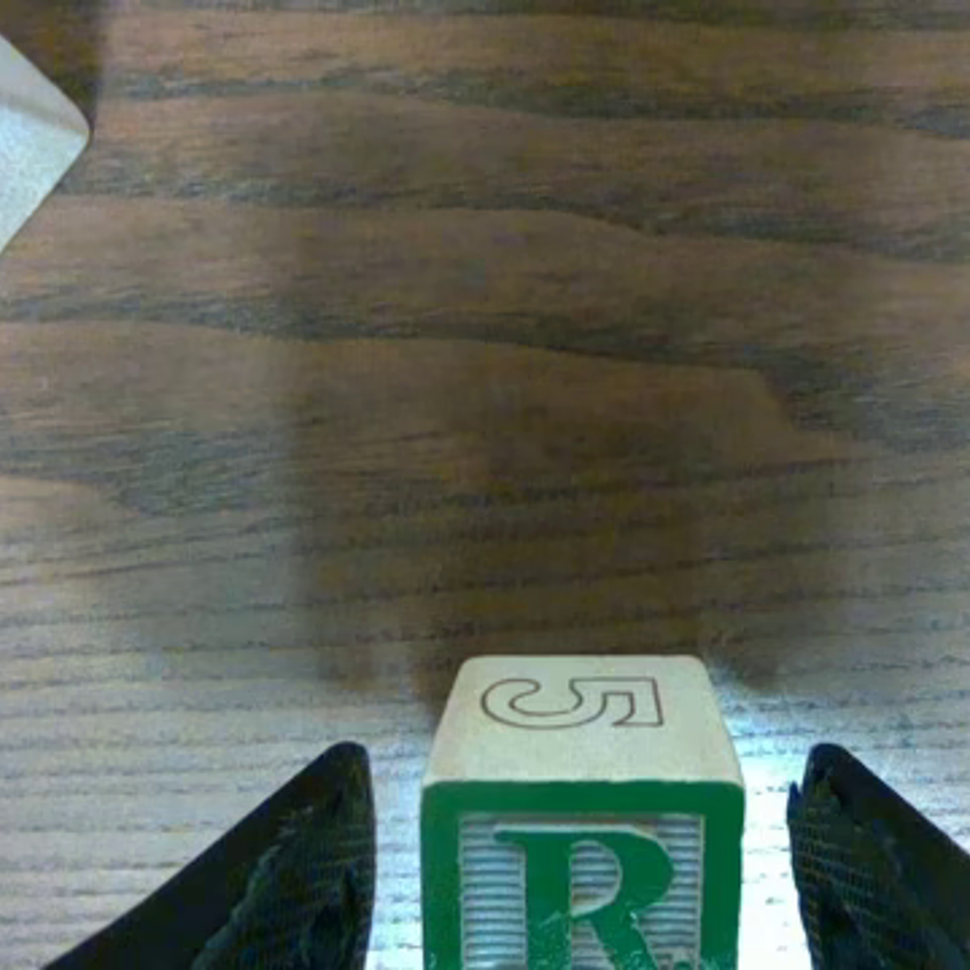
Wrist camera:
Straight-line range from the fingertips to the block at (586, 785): 0.8 in.
